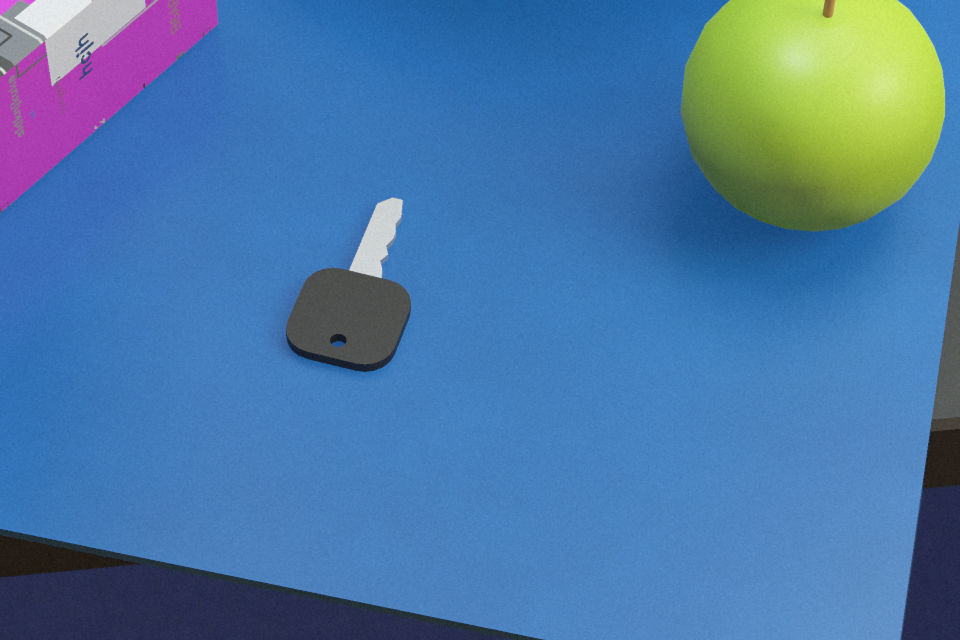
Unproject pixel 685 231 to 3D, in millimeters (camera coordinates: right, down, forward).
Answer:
(50, -22, 632)

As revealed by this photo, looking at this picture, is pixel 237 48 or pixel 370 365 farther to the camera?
pixel 237 48

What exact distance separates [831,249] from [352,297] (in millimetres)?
118

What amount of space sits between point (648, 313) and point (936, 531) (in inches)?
44.94

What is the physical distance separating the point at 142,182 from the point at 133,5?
44 millimetres

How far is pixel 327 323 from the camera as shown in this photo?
1.994 ft

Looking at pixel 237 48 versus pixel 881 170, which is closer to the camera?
pixel 881 170

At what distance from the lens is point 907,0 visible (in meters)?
0.686

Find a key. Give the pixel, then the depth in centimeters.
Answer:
(354, 304), 61.1 centimeters

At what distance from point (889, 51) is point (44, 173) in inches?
8.21

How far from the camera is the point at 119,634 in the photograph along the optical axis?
1.652 metres

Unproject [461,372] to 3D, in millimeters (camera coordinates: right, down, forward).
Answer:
(-4, 12, 603)

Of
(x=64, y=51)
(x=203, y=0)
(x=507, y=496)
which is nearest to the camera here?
(x=507, y=496)

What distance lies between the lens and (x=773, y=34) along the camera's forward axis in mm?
597

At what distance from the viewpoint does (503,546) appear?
1.878 ft

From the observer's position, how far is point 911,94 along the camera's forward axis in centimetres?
59.7

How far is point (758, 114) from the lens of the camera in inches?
23.40

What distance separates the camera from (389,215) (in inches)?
24.81
